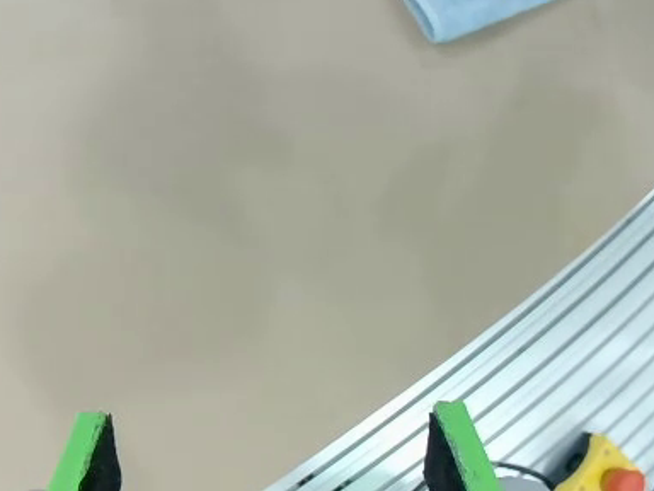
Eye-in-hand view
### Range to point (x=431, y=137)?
20.2 inches.

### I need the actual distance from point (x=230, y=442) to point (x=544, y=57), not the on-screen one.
17.1 inches.

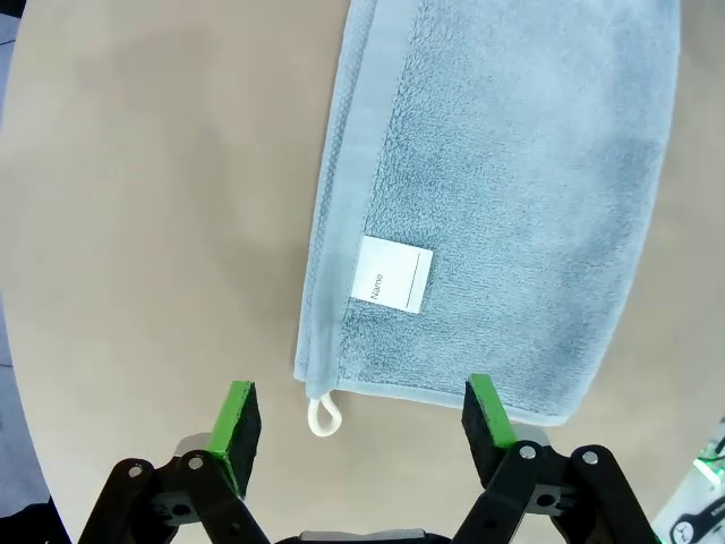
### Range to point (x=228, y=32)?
6.2 inches.

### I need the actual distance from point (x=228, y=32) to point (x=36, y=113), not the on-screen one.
4.6 inches.

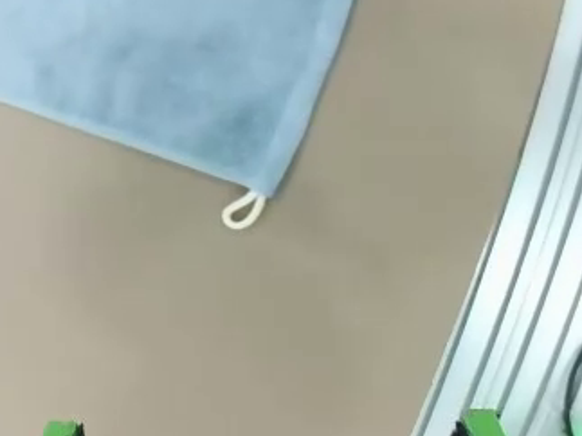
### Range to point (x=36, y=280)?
18.6 inches.

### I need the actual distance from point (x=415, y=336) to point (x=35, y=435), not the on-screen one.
12.1 inches.

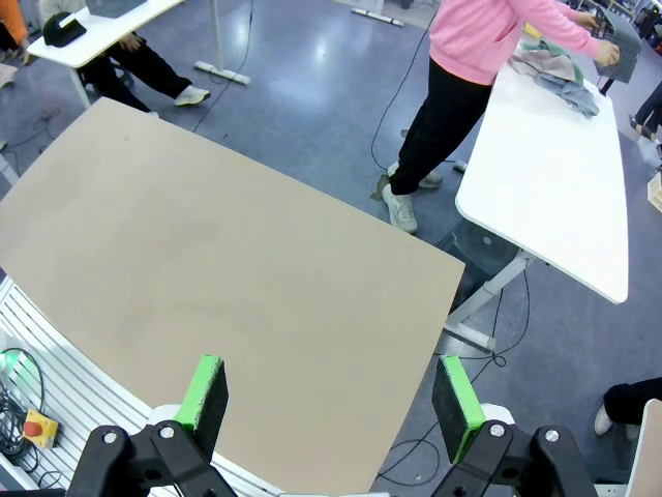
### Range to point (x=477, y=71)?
43.8 inches.

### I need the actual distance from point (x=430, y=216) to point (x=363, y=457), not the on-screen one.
60.1 inches.

